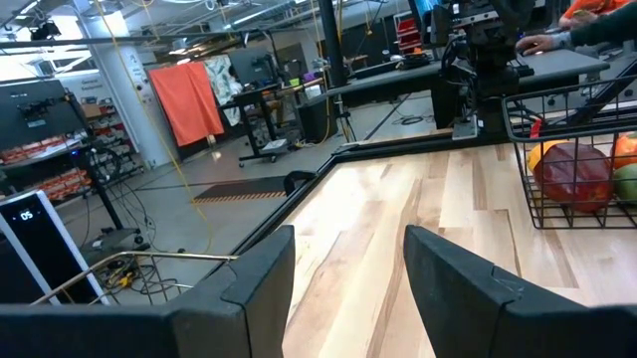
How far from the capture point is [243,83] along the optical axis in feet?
13.471

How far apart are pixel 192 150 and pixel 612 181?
6.459 m

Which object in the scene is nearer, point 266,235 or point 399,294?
point 399,294

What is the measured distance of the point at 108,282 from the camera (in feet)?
7.801

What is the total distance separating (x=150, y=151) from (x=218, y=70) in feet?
6.300

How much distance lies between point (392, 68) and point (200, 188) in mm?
3542

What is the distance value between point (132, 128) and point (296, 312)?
248.28 inches

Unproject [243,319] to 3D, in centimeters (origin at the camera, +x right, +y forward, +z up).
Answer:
(-1.4, 5.7, -2.5)

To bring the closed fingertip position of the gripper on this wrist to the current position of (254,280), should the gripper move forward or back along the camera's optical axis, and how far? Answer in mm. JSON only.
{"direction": "back", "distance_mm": 42}

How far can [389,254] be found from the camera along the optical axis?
41.2 centimetres

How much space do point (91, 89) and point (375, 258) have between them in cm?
647.0

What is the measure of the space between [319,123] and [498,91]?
4242 mm

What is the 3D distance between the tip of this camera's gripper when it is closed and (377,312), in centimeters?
24.9

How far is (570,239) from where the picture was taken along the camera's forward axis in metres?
0.348

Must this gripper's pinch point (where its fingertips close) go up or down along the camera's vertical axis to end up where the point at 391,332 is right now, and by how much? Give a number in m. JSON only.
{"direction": "down", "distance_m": 0.121}

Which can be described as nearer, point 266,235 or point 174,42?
point 266,235

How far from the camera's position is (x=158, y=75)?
555.8cm

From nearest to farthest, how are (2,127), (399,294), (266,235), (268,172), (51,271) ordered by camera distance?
(399,294)
(266,235)
(51,271)
(2,127)
(268,172)

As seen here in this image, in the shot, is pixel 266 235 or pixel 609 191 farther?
pixel 266 235

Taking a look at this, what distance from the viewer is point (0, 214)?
114.3 centimetres

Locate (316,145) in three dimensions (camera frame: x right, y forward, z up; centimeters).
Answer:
(-7.7, 472.4, 53.1)

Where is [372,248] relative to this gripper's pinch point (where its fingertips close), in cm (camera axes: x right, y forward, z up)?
(5.9, 32.4, -7.0)

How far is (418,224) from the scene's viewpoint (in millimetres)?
460

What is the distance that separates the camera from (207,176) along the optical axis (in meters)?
4.645

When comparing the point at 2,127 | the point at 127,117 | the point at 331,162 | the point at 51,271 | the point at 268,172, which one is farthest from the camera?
the point at 127,117

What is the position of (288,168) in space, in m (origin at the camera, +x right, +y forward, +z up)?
(-0.411, 4.004, 0.167)

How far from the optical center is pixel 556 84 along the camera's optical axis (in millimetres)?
872
